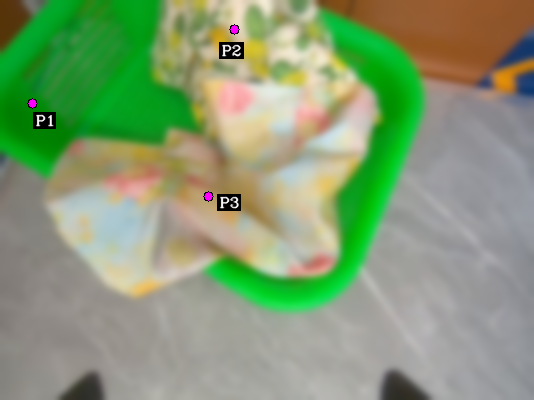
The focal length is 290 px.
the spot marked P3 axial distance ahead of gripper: 0.127 m
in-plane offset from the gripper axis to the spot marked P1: left: 0.218 m and up: 0.060 m
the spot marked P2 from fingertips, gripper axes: left: 0.005 m, up: 0.116 m and forward: 0.204 m
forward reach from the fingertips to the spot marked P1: 0.261 m
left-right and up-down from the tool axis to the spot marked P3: left: 0.023 m and up: 0.014 m
